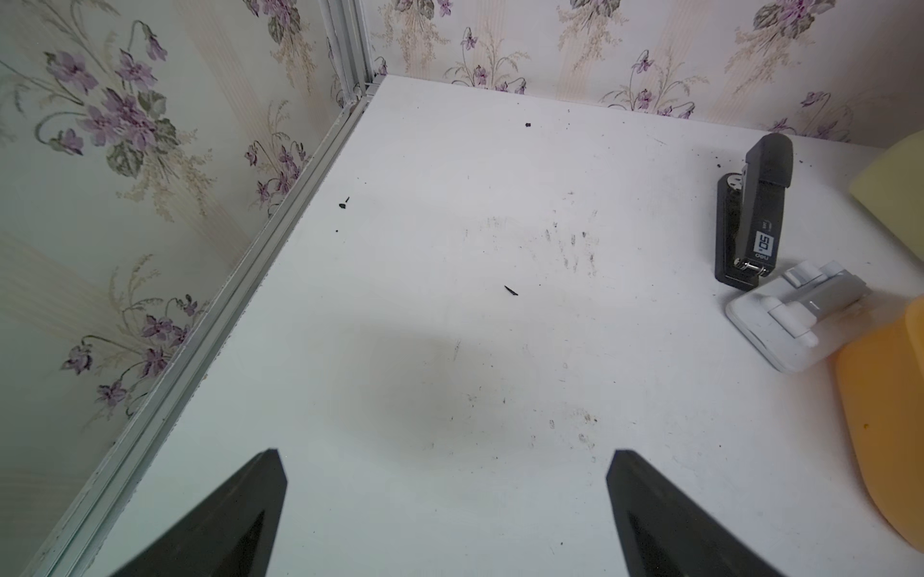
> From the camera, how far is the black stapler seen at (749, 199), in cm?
30.4 cm
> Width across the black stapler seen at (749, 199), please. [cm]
6.1 cm
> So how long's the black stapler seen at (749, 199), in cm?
14.6 cm
